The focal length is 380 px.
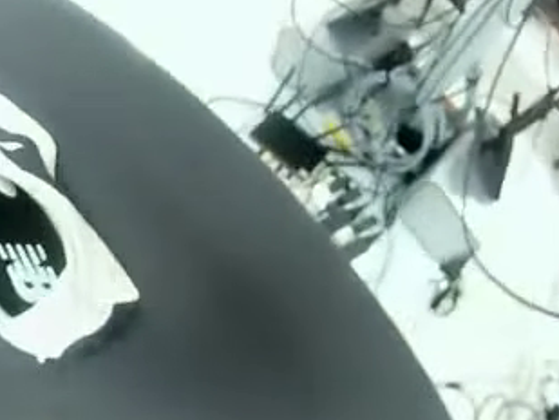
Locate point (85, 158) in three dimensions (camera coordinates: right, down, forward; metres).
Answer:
(-0.159, -0.050, 0.293)

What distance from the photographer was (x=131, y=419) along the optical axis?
0.236 metres

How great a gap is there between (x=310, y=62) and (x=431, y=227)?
1.777ft

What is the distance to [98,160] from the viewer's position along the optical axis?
0.295 m

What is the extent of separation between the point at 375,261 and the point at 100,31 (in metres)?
0.882

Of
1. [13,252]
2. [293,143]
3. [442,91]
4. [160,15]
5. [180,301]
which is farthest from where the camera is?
[160,15]

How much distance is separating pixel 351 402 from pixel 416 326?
0.958 m

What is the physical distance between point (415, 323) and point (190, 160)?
1.043m

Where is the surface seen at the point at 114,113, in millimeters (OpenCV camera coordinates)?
(-140, -92, 313)

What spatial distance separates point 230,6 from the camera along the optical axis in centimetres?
140.3

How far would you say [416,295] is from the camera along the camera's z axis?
3.732 feet

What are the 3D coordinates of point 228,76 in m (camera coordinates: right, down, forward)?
(-0.138, -0.422, 1.152)

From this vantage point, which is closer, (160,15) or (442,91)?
(442,91)

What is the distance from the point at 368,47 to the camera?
99.9 cm

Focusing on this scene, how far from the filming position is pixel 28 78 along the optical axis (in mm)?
309

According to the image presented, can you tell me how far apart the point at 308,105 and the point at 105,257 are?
96.9 cm

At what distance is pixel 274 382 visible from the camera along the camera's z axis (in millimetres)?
271

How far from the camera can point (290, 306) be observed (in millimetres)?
292

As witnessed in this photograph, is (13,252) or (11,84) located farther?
(11,84)

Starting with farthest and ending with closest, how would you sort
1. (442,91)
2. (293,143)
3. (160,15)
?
(160,15)
(293,143)
(442,91)

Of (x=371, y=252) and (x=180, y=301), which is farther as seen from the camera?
(x=371, y=252)

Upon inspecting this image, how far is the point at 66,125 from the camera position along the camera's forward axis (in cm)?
30.0

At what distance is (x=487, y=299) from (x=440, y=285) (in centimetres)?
24.3
